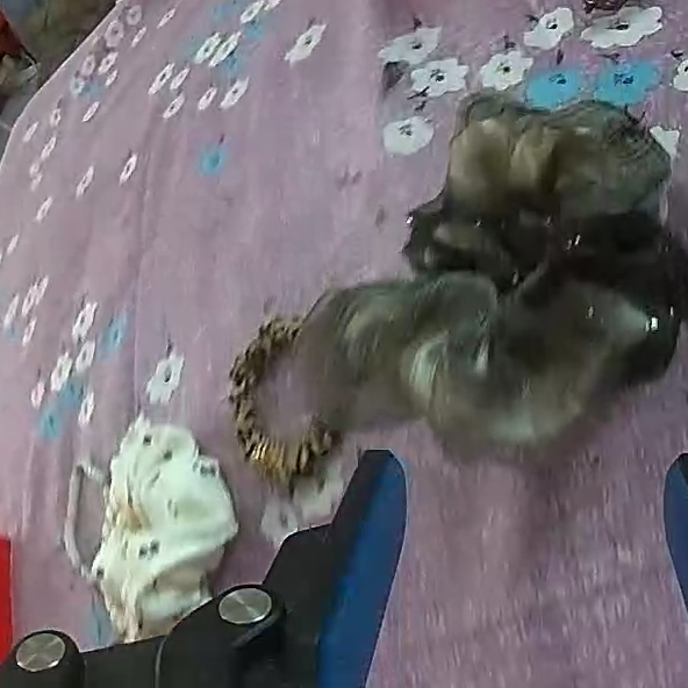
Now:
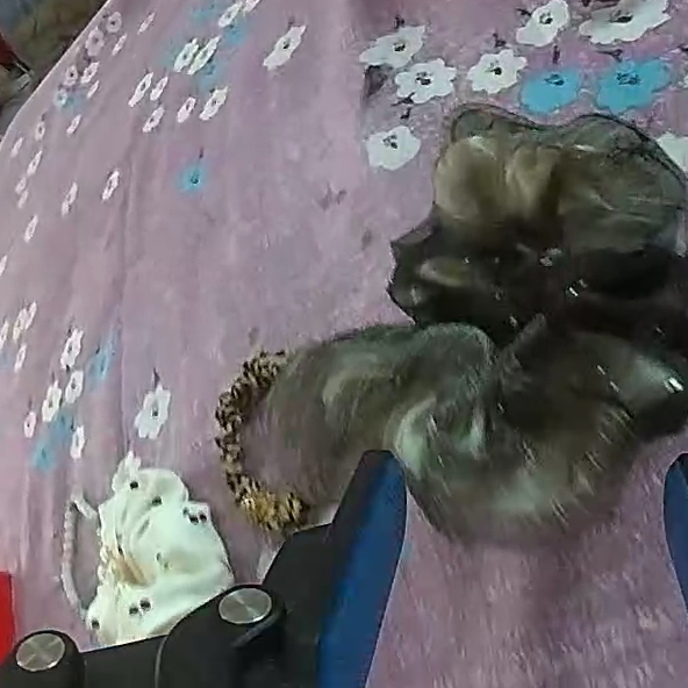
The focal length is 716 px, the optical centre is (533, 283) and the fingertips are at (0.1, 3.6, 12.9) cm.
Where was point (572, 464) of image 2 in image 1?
[562, 393]
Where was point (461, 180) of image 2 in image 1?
[474, 155]
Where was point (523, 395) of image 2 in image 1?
[522, 336]
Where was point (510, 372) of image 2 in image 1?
[512, 312]
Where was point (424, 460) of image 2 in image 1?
[435, 386]
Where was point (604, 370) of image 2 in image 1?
[594, 310]
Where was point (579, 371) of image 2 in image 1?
[572, 314]
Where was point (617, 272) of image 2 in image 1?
[608, 231]
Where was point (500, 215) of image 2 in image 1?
[507, 187]
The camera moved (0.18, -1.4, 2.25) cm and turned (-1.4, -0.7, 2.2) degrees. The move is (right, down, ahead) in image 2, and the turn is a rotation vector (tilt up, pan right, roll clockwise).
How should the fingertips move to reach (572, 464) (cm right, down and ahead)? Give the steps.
Match in image 1: (562, 393)
Lens distortion: small
With the camera's turn undone = (562, 393) rotated by (1.4, 0.7, -2.2) degrees = (575, 374)
Shift in y = 374 - 464 = -90 px
Pixels from centre = 374 - 283 = 91 px
Depth = (focal length * move down - pixels from centre * move ahead) / shift = (716 * (-1.4) - 91 * 2.25) / (-90) = (-1002.4 - 204.75) / (-90) = -1207.15 / (-90) = 13.4 cm
Right of the camera = (x - centre x) * depth / focal length = (572 - 533) * 13.4 / 716 = 0.7 cm
Down from the camera = (y - centre y) * depth / focal length = (464 - 283) * 13.4 / 716 = 3.4 cm
From the fingertips = (right, down, depth) - fingertips = (0.7, 3.4, 13.4) - (0.1, 3.6, 12.9) = (0.6, -0.2, 0.5) cm
Would closing now pinch that exact spot? yes
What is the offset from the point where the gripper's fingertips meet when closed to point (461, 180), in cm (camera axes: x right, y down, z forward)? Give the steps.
Match in image 1: (474, 155)
Lens distortion: small
With the camera's turn undone = (474, 155) rotated by (1.4, 0.7, -2.2) degrees = (477, 139)
Shift in y = 139 - 180 = -41 px
Pixels from centre = 139 - 283 = -144 px
Depth = (focal length * move down - pixels from centre * move ahead) / shift = (716 * (-1.4) - (-144) * 2.25) / (-41) = (-1002.4 - (-324)) / (-41) = -678.4 / (-41) = 16.5 cm
Right of the camera = (x - centre x) * depth / focal length = (461 - 533) * 16.5 / 716 = -1.7 cm
Down from the camera = (y - centre y) * depth / focal length = (180 - 283) * 16.5 / 716 = -2.4 cm
From the fingertips = (right, down, depth) - fingertips = (-1.7, -2.4, 16.5) - (0.1, 3.6, 12.9) = (-1.8, -6.0, 3.6) cm
Would closing now pinch that exact spot? no
